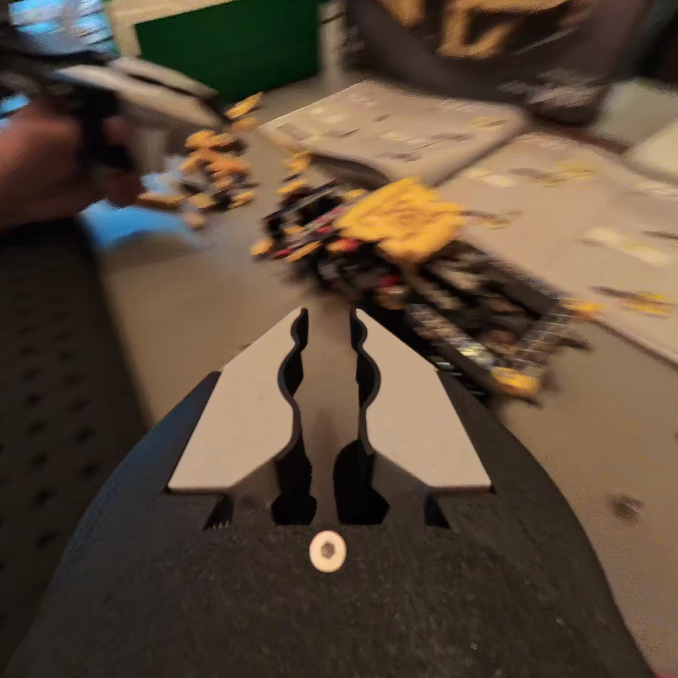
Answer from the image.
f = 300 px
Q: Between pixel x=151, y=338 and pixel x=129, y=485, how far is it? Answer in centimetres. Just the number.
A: 19.6
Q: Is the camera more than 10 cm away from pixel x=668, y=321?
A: Yes
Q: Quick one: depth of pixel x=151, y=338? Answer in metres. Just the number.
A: 0.228
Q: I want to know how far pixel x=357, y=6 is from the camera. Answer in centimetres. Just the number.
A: 43.8
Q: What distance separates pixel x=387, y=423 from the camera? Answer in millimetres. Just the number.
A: 77
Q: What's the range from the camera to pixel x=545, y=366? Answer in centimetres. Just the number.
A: 19.5
